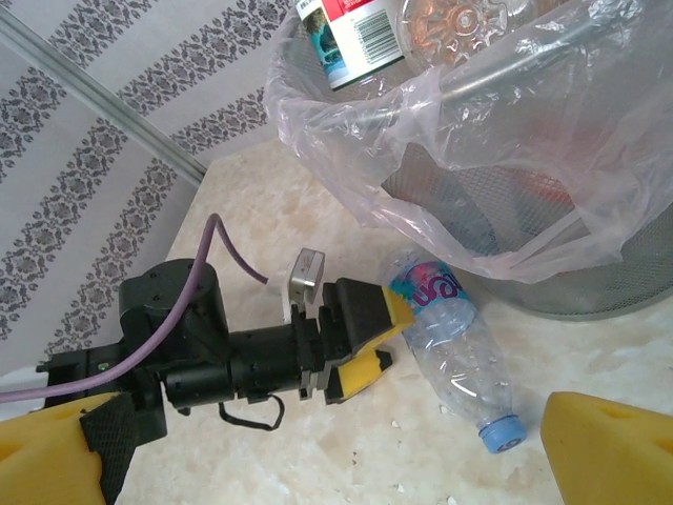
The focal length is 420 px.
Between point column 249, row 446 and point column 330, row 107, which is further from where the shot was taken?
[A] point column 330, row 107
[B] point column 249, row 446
B
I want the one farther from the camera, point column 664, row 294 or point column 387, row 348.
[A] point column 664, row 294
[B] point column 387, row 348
B
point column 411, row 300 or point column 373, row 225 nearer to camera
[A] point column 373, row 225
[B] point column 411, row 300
A
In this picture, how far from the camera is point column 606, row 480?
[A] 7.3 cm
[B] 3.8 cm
A
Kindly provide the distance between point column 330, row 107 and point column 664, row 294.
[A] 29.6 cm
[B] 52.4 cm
A
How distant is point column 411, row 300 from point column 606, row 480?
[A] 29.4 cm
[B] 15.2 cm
A
